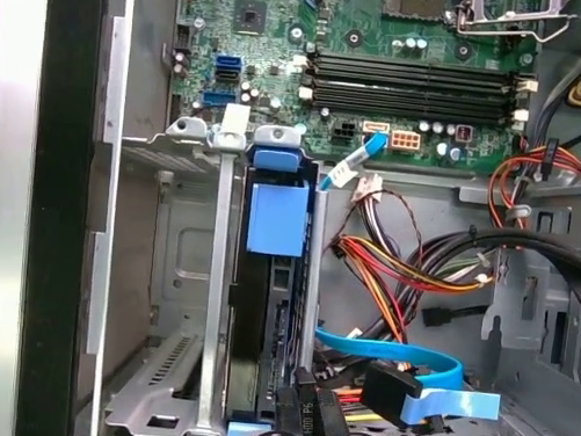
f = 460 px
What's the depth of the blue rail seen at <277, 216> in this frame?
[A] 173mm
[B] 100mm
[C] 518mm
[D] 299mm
[A]
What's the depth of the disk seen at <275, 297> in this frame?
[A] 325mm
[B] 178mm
[B]
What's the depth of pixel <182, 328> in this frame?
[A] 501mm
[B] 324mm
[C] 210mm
[B]
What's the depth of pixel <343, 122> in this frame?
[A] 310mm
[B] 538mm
[A]
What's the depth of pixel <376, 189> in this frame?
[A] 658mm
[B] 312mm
[B]
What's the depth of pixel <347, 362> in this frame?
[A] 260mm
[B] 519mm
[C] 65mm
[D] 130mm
[A]
